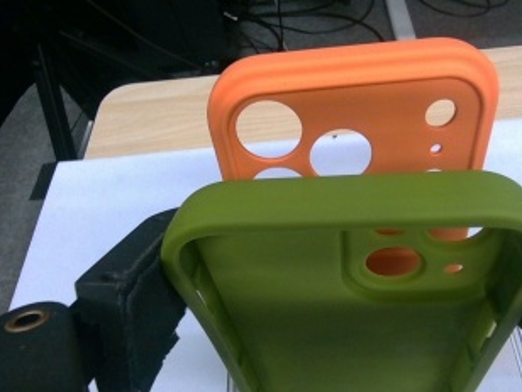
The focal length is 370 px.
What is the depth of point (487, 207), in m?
0.065
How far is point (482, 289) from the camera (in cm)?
8.6
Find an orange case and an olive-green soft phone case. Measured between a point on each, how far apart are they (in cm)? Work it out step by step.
Orange case: pixel (349, 109), depth: about 9.0 cm
Olive-green soft phone case: pixel (358, 280), depth: about 8.6 cm
Difference across the image: about 4.1 cm
Depth difference = 9.0 - 8.6 = 0.4 cm
Total distance = sqrt(difference across the image^2 + depth difference^2) = sqrt(4.1^2 + 0.4^2) = 4.1 cm
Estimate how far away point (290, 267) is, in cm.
8.2
